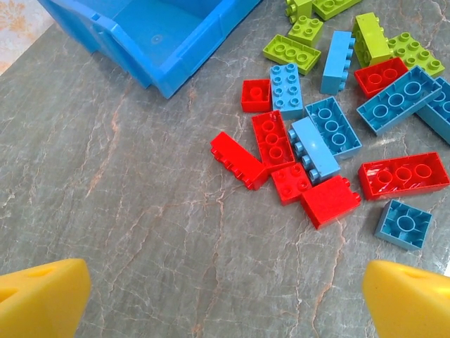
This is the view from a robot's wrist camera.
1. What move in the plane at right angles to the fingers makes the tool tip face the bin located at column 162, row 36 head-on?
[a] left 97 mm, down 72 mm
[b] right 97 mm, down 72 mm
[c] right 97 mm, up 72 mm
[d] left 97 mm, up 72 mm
[d] left 97 mm, up 72 mm
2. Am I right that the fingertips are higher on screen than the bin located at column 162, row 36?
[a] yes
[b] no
[b] no
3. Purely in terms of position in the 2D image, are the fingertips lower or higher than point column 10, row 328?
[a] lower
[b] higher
[b] higher
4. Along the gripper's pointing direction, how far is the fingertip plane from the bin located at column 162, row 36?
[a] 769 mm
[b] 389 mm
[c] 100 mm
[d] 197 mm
[b] 389 mm
